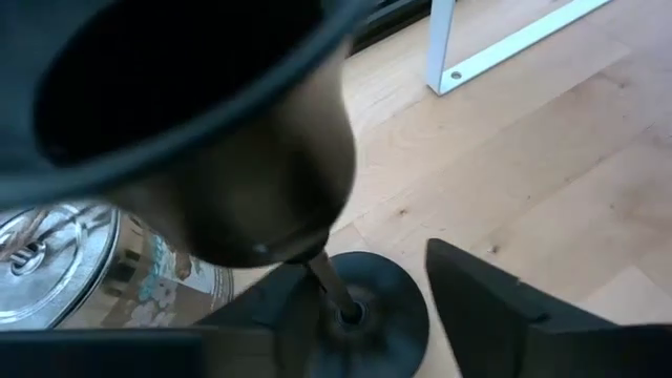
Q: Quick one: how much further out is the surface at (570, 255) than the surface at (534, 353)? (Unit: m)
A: ~0.115 meters
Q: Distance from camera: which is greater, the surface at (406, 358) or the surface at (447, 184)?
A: the surface at (447, 184)
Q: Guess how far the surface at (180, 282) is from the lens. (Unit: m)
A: ~0.140 meters
